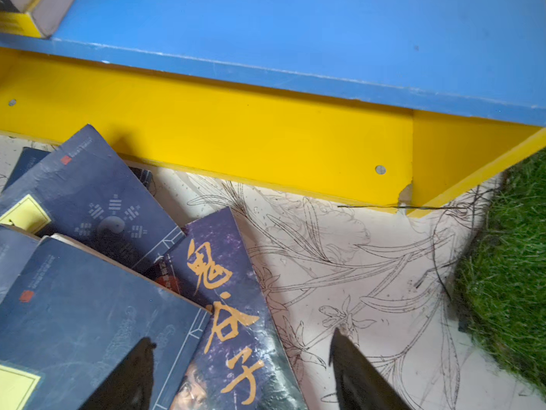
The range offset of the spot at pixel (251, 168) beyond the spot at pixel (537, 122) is 12.7 cm.
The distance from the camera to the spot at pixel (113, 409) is 6.2 cm.
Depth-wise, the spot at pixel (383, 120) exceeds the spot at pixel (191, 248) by 6.9 cm.
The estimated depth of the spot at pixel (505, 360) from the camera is 22.1 cm.
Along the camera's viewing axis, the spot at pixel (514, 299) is 23.9 cm out.
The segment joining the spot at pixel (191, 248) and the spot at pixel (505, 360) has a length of 26.1 cm.
